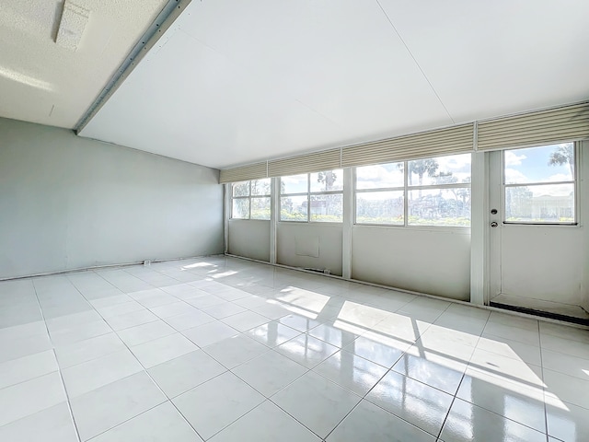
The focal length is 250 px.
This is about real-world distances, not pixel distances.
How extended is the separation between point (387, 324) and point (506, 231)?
6.90ft

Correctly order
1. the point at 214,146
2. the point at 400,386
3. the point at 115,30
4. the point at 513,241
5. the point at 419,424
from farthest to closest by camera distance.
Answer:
the point at 214,146
the point at 513,241
the point at 115,30
the point at 400,386
the point at 419,424

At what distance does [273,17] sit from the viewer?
181 centimetres

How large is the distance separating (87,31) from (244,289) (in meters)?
3.45

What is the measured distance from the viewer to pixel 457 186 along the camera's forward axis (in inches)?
145

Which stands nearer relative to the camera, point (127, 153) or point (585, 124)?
point (585, 124)

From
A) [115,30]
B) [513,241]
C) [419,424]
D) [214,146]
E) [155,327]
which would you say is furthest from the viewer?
[214,146]

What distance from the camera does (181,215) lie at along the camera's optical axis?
6504 mm

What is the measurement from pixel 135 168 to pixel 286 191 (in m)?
3.40

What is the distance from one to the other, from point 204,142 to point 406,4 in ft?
13.4

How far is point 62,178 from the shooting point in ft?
15.5

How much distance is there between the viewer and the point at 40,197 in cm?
450

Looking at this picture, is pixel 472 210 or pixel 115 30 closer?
pixel 115 30

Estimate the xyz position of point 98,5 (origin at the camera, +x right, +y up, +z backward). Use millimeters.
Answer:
(-1432, 1573, -1864)

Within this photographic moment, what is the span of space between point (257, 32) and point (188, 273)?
440cm

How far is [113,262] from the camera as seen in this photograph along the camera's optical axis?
5.39 meters

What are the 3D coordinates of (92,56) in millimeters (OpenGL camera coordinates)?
(-1963, 1596, -2475)

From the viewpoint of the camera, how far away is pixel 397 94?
2.78 meters

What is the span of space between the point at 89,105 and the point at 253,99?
2541 millimetres

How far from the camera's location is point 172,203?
6.32m

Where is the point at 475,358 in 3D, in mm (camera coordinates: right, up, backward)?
(1549, -1179, -2182)

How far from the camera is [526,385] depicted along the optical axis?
6.03ft

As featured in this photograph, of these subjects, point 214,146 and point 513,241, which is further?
point 214,146
